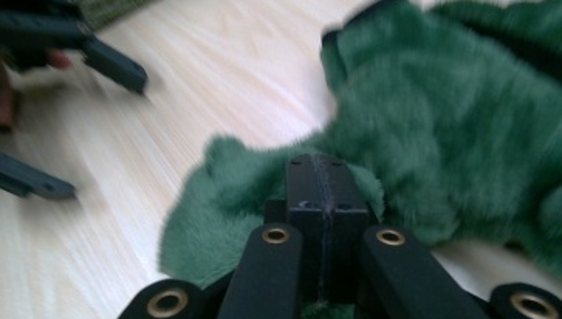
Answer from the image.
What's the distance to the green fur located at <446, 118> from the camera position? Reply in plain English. Approximately 5.0 inches.
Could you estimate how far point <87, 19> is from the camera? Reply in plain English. It's 10.7 inches away.
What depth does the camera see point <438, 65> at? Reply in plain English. Approximately 5.5 inches.
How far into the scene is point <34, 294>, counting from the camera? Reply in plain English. Looks like 6.6 inches.
